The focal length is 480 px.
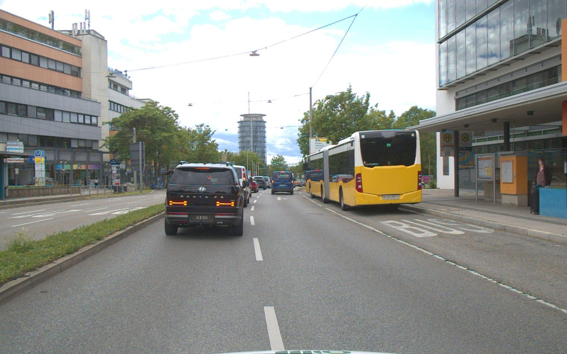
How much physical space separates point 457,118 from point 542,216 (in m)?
6.50

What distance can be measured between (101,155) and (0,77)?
19.6 metres

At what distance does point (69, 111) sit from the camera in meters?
72.2

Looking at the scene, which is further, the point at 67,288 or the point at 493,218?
the point at 493,218

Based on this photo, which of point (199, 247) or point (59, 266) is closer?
point (59, 266)

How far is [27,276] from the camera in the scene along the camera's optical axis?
6.25 meters

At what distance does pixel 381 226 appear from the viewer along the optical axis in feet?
46.6

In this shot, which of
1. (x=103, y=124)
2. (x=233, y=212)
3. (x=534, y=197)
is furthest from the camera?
(x=103, y=124)

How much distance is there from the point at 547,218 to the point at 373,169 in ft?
20.4

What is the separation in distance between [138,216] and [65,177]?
215 ft

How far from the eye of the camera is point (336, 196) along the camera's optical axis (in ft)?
74.4

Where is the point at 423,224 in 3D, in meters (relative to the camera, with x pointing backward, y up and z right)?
(-14.20, -1.43, 4.03)

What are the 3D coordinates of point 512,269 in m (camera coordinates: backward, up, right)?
(-7.85, -1.50, 3.69)

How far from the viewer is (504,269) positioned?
790 cm

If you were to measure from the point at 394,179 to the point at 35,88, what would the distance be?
6750 cm

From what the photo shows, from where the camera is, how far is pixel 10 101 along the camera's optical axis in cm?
6179

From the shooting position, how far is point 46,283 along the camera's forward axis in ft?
21.3

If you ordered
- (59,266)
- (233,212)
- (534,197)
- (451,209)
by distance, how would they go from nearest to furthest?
(59,266) < (233,212) < (534,197) < (451,209)

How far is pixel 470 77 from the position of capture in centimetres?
3060

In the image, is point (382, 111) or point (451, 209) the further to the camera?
point (382, 111)

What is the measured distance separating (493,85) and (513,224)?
59.7 feet

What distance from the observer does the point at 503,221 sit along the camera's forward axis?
41.9ft

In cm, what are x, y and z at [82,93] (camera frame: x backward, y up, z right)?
(-7880, 1279, -3391)
